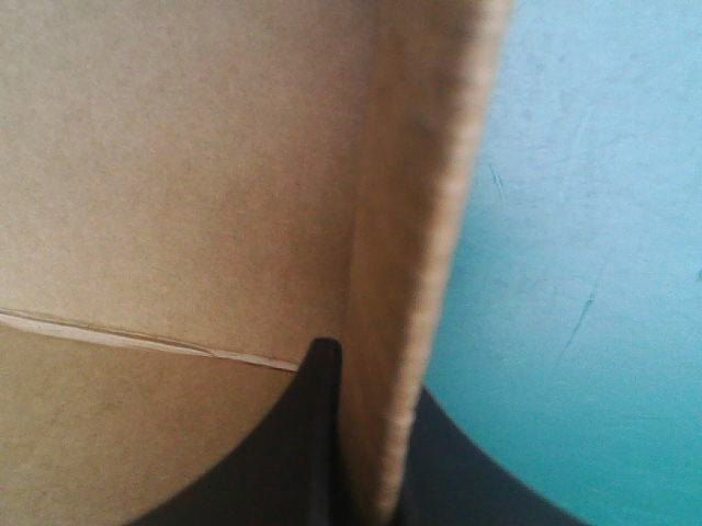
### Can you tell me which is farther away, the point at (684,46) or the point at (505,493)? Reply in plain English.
As for the point at (684,46) and the point at (505,493), the farther away is the point at (684,46).

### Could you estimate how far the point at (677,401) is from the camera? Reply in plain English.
Seen from the camera, the point at (677,401) lies at a depth of 194 millimeters.

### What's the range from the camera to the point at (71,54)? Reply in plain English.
Measured from the camera, the point at (71,54) is 176 millimeters away.

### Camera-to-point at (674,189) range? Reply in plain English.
From the lens, the point at (674,189) is about 180 millimeters away.

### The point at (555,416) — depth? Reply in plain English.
The range from the camera to the point at (555,416) is 199 millimeters.

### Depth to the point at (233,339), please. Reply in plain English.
The range from the camera to the point at (233,339) is 197 millimeters.

